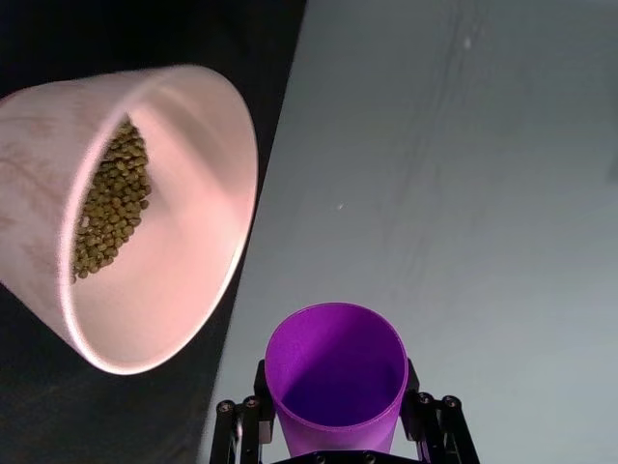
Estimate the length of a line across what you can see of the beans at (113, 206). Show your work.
Physical size ≈ 7.9 cm
Edge pixels: (89, 274), (140, 135)
Size in the image = √((140 - 89)² + (274 - 135)²) = 148 px
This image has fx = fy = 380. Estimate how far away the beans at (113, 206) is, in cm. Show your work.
Depth = focal length × physical size / size in the image = 380 × 7.9 / 148 = 20.3 cm
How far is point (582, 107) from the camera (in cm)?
60.3
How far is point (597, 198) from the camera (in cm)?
60.8
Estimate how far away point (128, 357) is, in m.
0.157
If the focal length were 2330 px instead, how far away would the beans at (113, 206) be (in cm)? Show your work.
Depth = focal length × physical size / size in the image = 2330 × 7.9 / 148 = 124.4 cm
